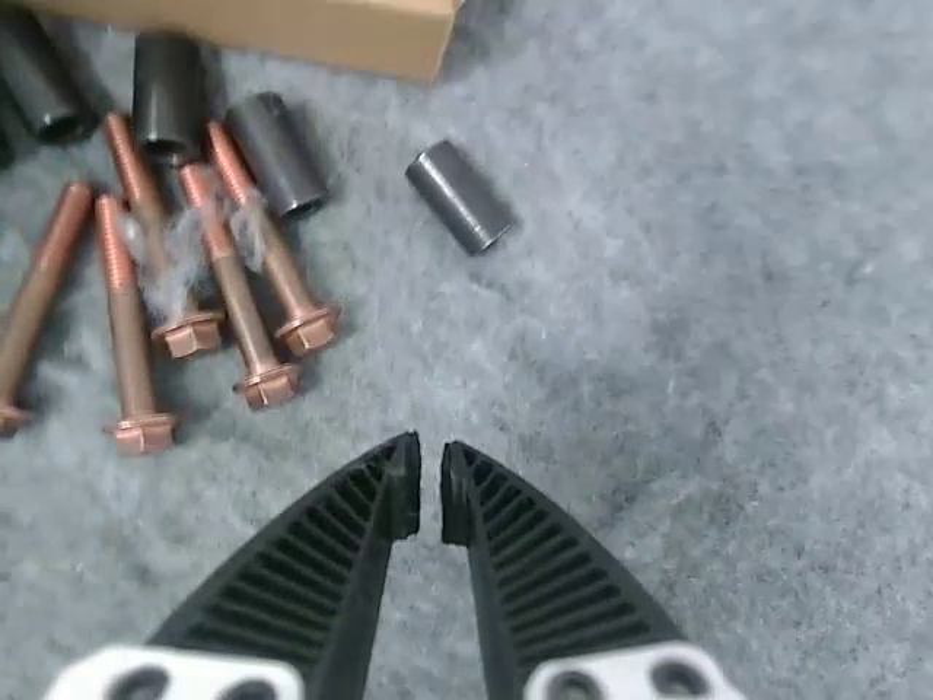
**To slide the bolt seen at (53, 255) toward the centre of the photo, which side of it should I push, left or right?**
left

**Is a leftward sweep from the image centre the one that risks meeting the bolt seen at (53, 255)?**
yes

